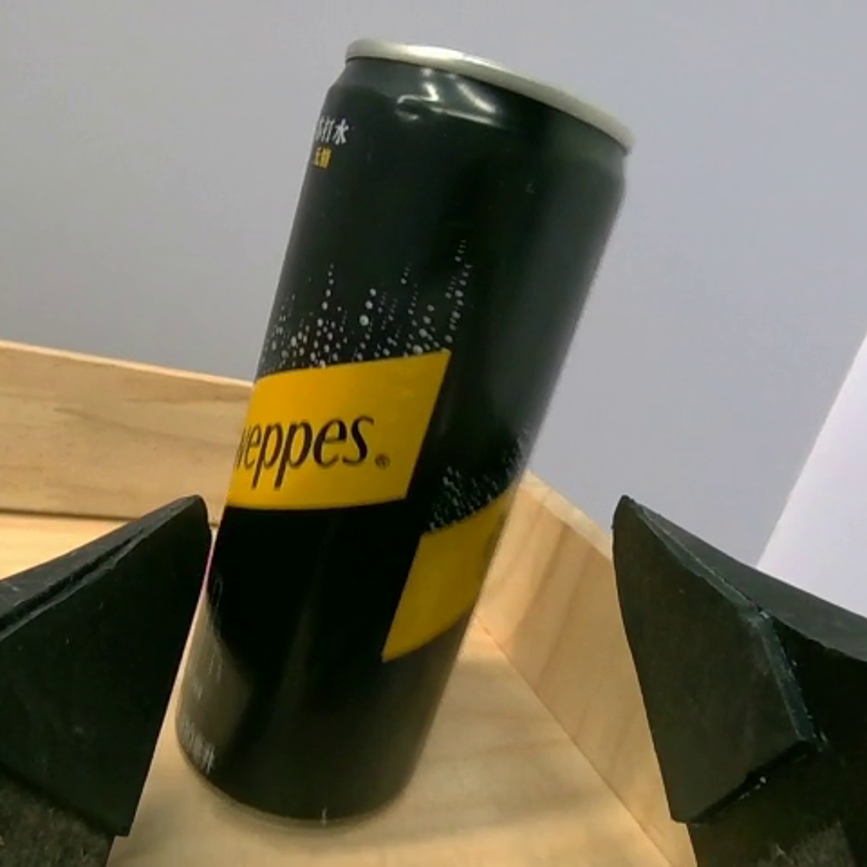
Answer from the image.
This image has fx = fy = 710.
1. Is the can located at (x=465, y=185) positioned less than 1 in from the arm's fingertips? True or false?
False
